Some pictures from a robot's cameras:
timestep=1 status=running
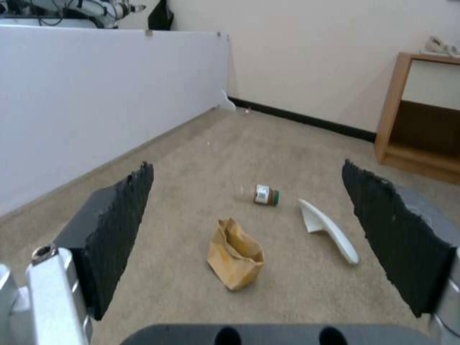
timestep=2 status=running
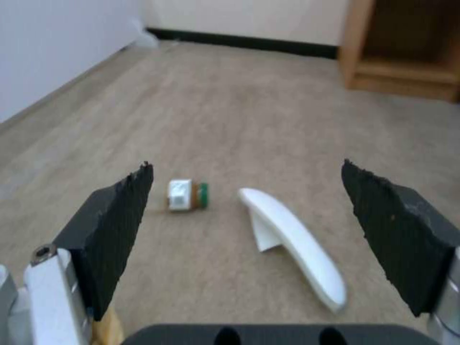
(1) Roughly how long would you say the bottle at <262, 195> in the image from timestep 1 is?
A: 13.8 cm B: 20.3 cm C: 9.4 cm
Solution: C
